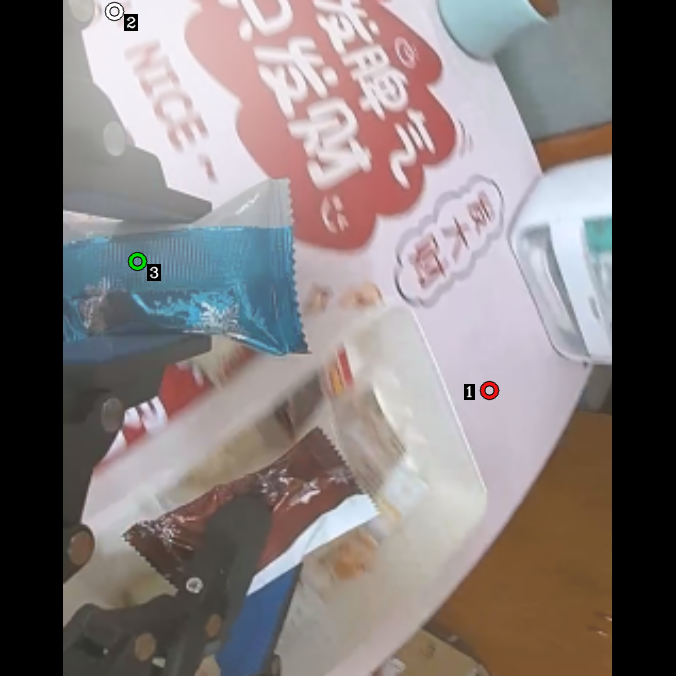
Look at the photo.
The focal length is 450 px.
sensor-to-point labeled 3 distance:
10.5 centimeters
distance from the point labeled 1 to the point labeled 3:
49.3 centimeters
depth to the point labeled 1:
52.8 centimeters
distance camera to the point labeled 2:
24.0 centimeters
